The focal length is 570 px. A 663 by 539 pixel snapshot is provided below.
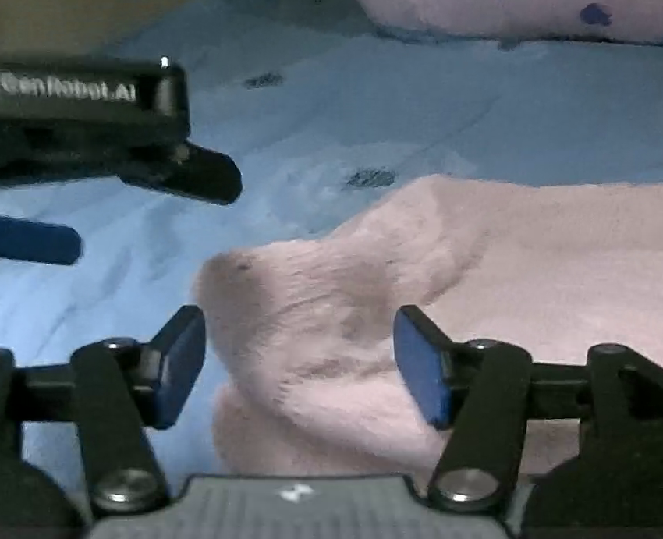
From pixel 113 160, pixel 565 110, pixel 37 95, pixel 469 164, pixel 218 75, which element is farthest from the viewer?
pixel 218 75

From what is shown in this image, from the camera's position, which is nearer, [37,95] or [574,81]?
[37,95]

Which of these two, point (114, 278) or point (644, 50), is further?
point (644, 50)

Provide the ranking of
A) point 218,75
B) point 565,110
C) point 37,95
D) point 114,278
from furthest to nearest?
point 218,75
point 565,110
point 114,278
point 37,95

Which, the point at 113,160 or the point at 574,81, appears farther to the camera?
the point at 574,81

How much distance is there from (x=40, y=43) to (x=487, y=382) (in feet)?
3.560

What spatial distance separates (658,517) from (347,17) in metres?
1.108

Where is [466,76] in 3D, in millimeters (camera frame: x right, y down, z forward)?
(160, -222, 641)

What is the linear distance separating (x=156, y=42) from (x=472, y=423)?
1.139 metres

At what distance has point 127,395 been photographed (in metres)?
0.082

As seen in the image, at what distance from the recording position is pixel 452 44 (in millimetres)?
779

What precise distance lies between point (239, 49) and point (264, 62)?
136 mm

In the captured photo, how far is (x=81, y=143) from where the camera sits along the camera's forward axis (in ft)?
0.452

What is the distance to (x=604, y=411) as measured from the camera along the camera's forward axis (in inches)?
2.92

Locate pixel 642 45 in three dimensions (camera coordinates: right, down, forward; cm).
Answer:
(41.1, -27.4, 63.5)

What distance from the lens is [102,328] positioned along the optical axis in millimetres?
338

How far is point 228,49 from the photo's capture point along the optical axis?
3.156 feet

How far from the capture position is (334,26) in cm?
98.8

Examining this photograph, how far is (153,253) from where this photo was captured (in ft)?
1.339

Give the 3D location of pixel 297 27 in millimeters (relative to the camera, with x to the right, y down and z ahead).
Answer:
(-62, -457, 1032)

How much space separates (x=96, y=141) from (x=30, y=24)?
0.972 metres

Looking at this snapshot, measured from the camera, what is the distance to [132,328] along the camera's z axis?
1.098 feet

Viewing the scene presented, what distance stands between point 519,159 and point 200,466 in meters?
0.334
